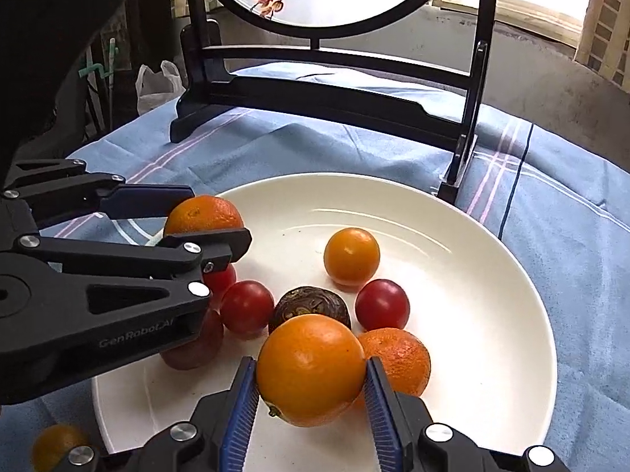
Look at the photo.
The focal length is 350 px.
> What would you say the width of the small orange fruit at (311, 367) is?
1.4 inches
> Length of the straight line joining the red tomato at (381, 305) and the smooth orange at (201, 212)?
4.1 inches
